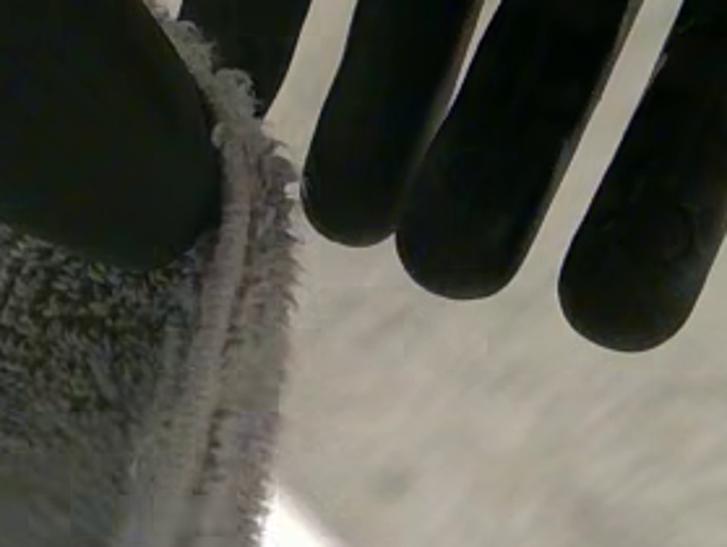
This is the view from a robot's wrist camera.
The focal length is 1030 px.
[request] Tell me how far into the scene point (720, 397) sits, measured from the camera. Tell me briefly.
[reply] Roughly 68 cm from the viewpoint.
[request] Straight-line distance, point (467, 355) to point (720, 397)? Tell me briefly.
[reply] Estimated: 17 cm.
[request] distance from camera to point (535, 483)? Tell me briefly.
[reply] Estimated at 73 cm.
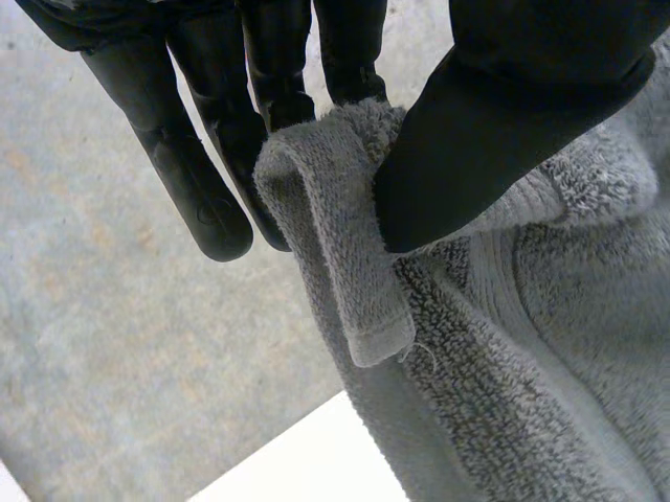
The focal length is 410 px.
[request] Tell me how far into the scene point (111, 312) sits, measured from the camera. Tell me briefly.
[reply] Roughly 64 cm from the viewpoint.
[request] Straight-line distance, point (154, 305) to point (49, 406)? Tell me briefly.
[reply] Estimated: 21 cm.
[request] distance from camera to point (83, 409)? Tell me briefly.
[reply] Estimated at 63 cm.
